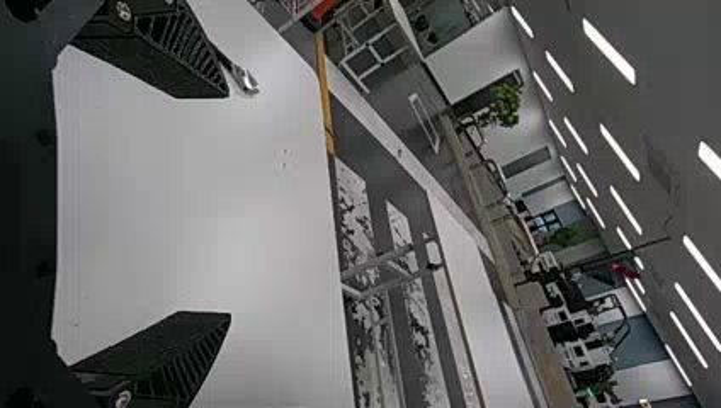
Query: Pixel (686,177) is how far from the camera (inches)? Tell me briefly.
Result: The estimated depth of pixel (686,177) from the camera is 172 in.
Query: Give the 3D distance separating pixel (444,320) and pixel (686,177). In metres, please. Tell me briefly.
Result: distance from pixel (444,320) to pixel (686,177) is roughly 3.62 m
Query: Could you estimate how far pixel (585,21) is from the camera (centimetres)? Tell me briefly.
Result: From the lens, pixel (585,21) is about 497 cm away.
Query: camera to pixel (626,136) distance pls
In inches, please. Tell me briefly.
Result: Pixel (626,136) lies at roughly 222 in from the camera.
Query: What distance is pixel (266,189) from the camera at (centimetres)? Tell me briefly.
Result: In this image, the depth of pixel (266,189) is roughly 60 cm.
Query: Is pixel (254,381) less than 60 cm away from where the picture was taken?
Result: yes
